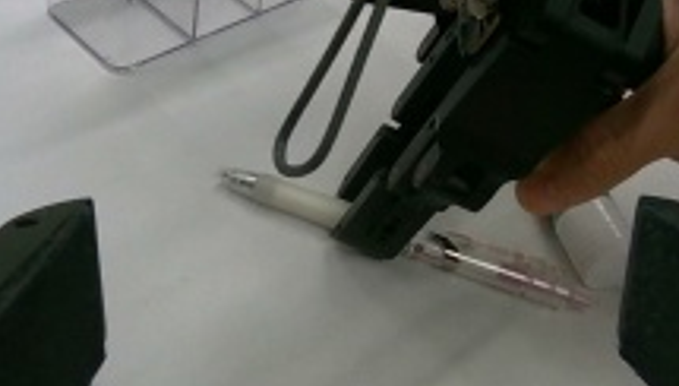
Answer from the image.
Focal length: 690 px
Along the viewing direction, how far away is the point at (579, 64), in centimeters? 15.6 cm
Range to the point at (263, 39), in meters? 0.334 m
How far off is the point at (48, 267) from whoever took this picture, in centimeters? 7.8 cm
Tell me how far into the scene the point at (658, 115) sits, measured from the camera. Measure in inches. 6.8 in
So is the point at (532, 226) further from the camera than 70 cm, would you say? No
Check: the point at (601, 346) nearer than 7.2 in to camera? No
